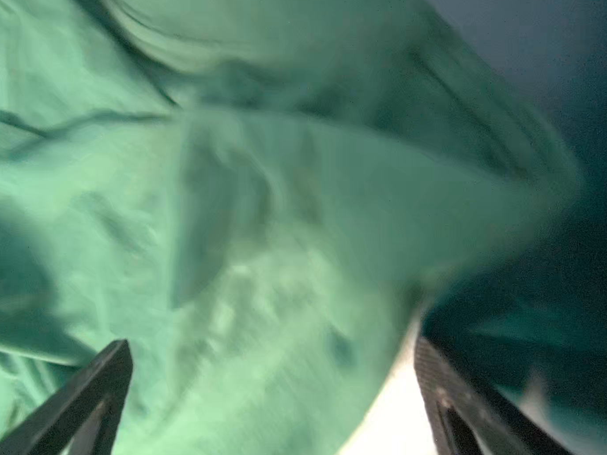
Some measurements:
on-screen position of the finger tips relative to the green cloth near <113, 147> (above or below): below
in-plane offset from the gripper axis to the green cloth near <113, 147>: left by 0.065 metres / up by 0.044 metres
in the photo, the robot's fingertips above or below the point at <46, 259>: below
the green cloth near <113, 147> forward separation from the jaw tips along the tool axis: 0.062 metres
